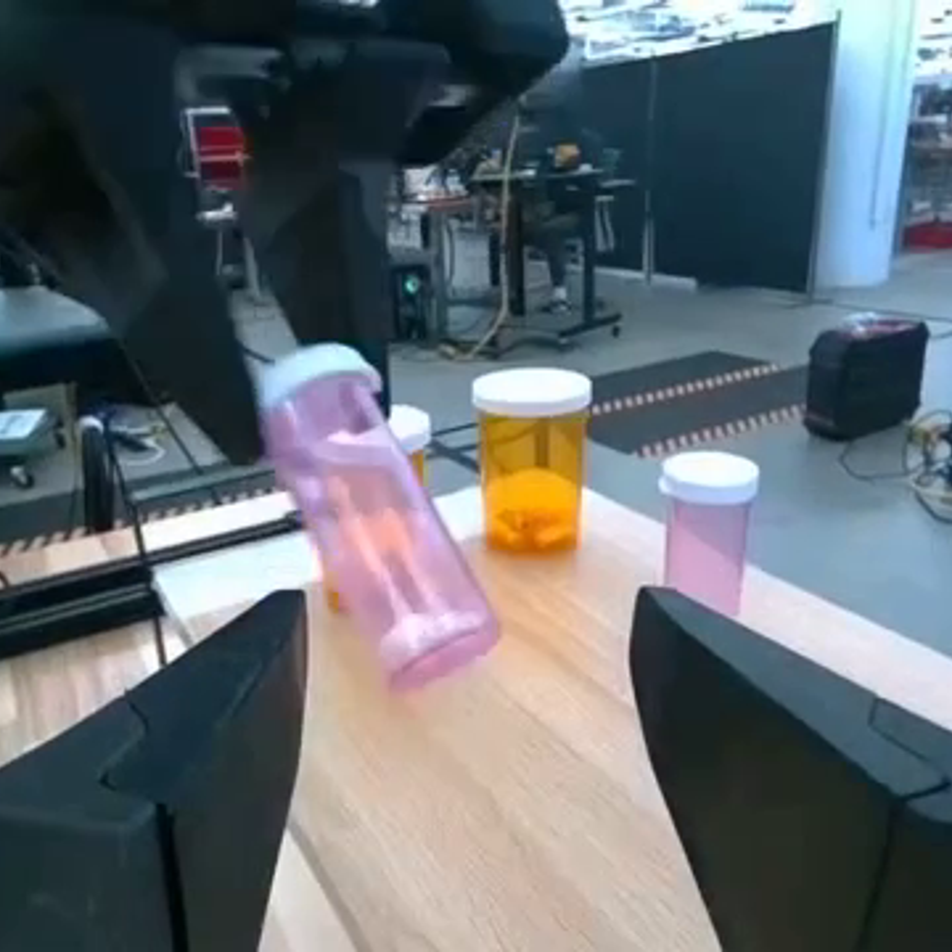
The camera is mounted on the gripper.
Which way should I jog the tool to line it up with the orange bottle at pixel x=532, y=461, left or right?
right
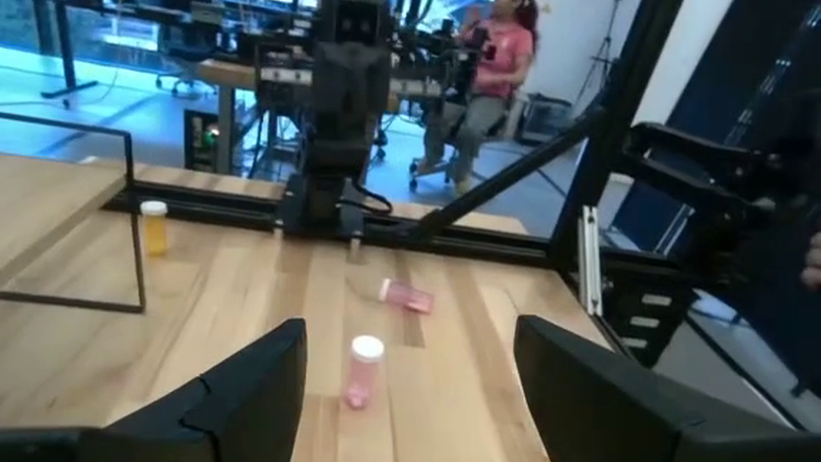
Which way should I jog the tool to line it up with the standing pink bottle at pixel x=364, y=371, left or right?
left
